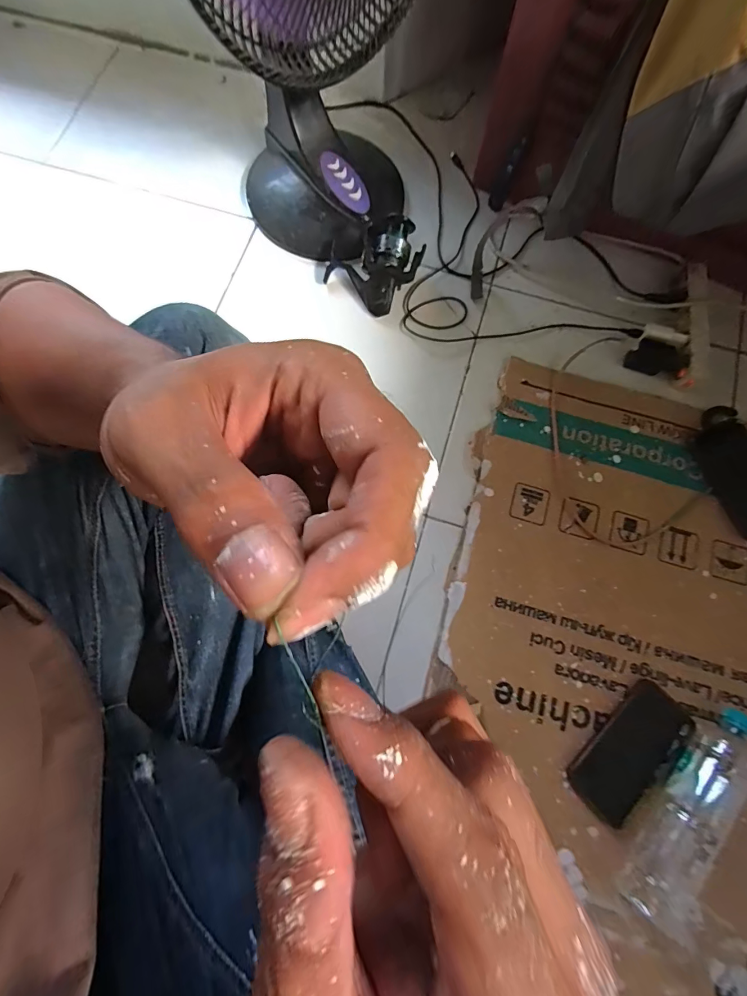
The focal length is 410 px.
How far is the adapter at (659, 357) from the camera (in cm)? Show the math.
Endpoints: (628, 350), (687, 367)
Actual size ≈ 9.0 cm
Size in the image = sqrt((687 - 628)^2 + (367 - 350)^2) = 61 px
Depth = focal length * actual size / size in the image = 410 * 9.0 / 61 = 60.5 cm
